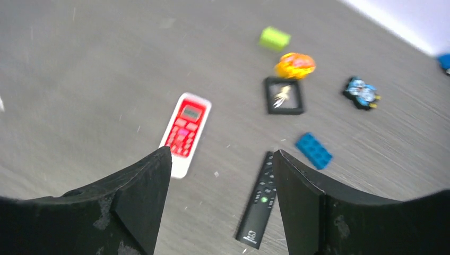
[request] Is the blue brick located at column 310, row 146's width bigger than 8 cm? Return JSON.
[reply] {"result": false}
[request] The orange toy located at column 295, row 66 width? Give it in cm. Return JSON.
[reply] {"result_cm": 5}
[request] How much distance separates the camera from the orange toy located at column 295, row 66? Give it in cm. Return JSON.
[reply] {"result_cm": 43}
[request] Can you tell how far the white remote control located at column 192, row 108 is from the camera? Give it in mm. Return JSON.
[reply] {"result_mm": 378}
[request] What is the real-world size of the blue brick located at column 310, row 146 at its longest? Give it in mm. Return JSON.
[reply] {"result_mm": 64}
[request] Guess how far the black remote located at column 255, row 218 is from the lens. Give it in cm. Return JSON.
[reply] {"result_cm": 35}
